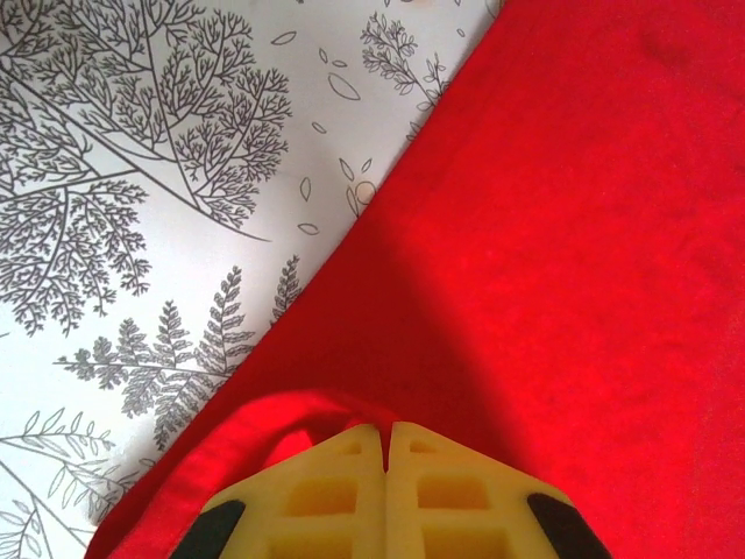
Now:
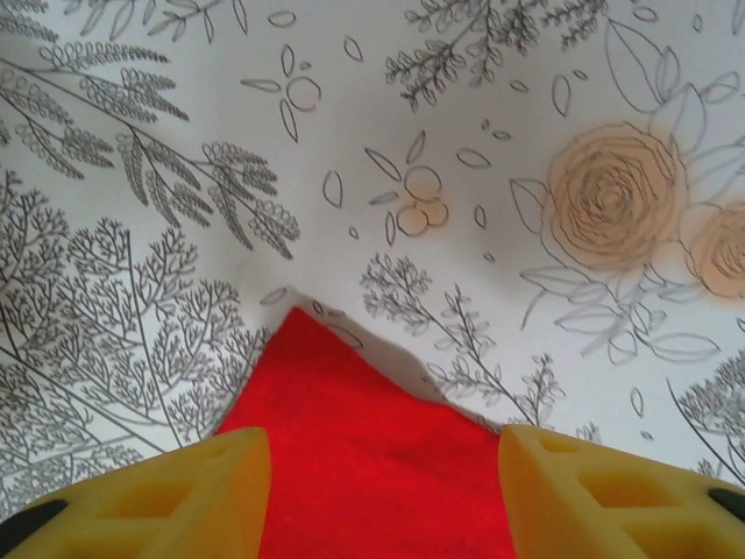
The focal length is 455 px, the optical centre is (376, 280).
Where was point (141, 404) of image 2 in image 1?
[147, 136]
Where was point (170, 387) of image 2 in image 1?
[179, 120]
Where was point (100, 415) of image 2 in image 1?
[101, 144]
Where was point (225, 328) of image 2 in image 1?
[237, 64]
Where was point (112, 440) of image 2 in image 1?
[113, 174]
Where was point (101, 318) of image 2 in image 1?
[105, 33]
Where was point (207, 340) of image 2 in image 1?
[219, 74]
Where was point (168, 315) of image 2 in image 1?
[179, 41]
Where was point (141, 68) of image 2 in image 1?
out of view
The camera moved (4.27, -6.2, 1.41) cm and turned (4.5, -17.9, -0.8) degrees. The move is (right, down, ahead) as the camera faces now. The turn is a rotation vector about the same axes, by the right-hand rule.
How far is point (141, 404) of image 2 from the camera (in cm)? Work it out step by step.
Same point in image 1: (147, 136)
Lens distortion: small
With the camera's turn undone = (147, 136) rotated by (-4.5, 17.9, 0.8) degrees = (310, 184)
Disparity in y = 184 - 404 = -220 px
Pixels from centre = 184 - 280 = -96 px
Depth = (focal length * move down - pixels from centre * move ahead) / disparity = (455 * (-6.2) - (-96) * 1.41) / (-220) = (-2821 - (-135.36)) / (-220) = -2685.64 / (-220) = 12.2 cm
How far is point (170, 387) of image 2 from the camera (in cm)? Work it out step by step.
Same point in image 1: (179, 120)
Lens distortion: small
With the camera's turn undone = (179, 120) rotated by (-4.5, 17.9, 0.8) degrees = (336, 168)
Disparity in y = 168 - 387 = -219 px
Pixels from centre = 168 - 280 = -112 px
Depth = (focal length * move down - pixels from centre * move ahead) / disparity = (455 * (-6.2) - (-112) * 1.41) / (-219) = (-2821 - (-157.92)) / (-219) = -2663.08 / (-219) = 12.2 cm
